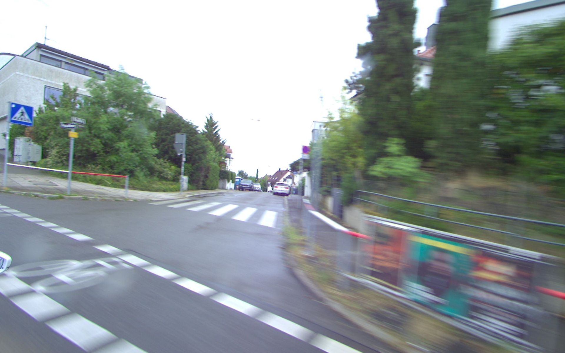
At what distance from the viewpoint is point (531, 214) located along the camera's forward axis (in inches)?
176

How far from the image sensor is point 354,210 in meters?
8.74

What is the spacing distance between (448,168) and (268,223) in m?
5.91

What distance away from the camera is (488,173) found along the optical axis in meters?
6.37

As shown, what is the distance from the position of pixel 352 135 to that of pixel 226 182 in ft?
98.2

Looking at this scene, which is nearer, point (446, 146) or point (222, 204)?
point (446, 146)

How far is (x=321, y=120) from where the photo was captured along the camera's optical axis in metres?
5.79

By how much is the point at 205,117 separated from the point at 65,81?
2174 cm

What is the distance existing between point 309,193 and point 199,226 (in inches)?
655

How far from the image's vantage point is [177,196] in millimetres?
17470

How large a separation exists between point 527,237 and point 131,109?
19.7 meters

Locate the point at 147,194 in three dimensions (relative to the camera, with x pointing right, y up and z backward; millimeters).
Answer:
(-7209, -537, -15371)

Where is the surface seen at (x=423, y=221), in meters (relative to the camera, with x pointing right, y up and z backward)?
(2.51, -0.64, -5.25)

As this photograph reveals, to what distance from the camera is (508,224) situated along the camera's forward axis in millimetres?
4601

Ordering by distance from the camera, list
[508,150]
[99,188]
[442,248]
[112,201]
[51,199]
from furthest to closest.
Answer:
[99,188] → [112,201] → [51,199] → [508,150] → [442,248]

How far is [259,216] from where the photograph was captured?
12.0 metres

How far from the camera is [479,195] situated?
17.4 ft

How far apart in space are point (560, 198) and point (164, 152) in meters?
24.1

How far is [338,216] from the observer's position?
11097mm

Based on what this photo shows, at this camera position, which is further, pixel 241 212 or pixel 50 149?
pixel 50 149

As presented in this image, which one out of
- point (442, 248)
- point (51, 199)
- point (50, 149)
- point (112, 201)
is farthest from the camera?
point (50, 149)

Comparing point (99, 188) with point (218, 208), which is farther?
point (99, 188)

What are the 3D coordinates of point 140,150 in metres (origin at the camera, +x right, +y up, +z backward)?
(-8.86, 2.04, -17.92)
